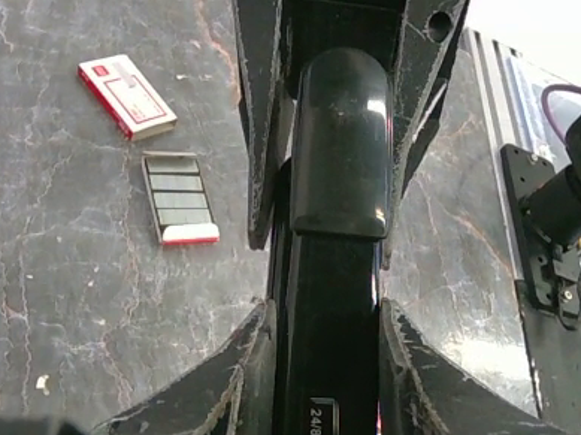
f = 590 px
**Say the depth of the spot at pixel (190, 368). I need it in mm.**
That's 352mm.

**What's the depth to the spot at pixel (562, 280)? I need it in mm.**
Estimated at 520mm.

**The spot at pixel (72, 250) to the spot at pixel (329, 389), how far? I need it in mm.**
274mm or so.

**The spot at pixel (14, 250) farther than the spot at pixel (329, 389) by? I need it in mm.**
Approximately 220mm.

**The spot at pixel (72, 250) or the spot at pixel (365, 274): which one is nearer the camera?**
The closer one is the spot at pixel (365, 274).

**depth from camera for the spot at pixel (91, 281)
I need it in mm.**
About 359mm from the camera.

